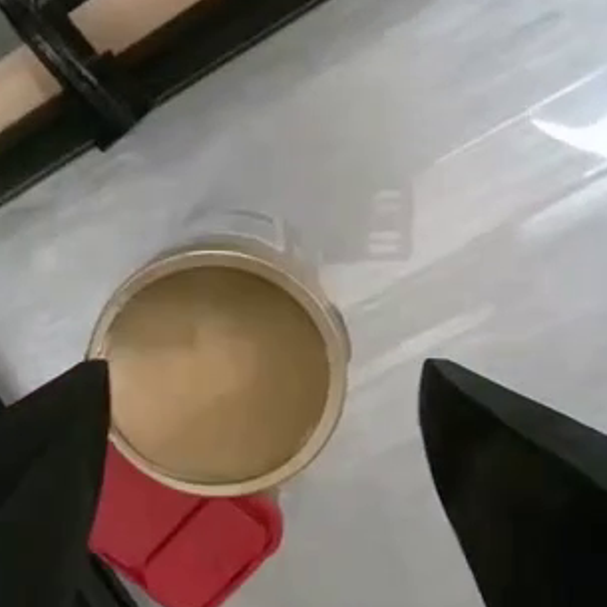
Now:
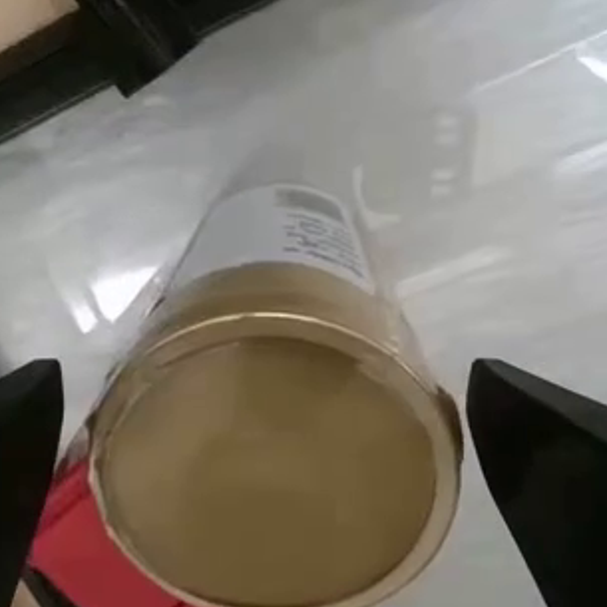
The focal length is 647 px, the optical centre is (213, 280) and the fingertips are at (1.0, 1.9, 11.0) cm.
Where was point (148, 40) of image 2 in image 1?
[117, 108]
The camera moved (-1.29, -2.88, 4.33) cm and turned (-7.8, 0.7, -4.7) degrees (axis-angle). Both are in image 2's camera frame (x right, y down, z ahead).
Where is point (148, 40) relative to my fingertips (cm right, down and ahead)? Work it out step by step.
Match in image 1: (117, 108)
Lens distortion: small
Corrected for the turn = (117, 108) rotated by (7.8, -0.7, 4.7) degrees = (123, 1)
Parallax in y = 1 - 40 = -39 px
Pixels from centre = 1 - 280 = -279 px
Depth = (focal length · move down - pixels from centre · move ahead) / parallax = (647 · (-2.88) - (-279) · 4.33) / (-39) = (-1863.36 - (-1208.07)) / (-39) = -655.29 / (-39) = 16.8 cm
Right of the camera = (x - centre x) · depth / focal length = (148 - 213) · 16.8 / 647 = -1.7 cm
Down from the camera = (y - centre y) · depth / focal length = (40 - 280) · 16.8 / 647 = -6.2 cm
From the fingertips = (right, down, depth) - fingertips = (-1.7, -6.2, 16.8) - (1.0, 1.9, 11.0) = (-2.7, -8.1, 5.8) cm
Between the fingers? no
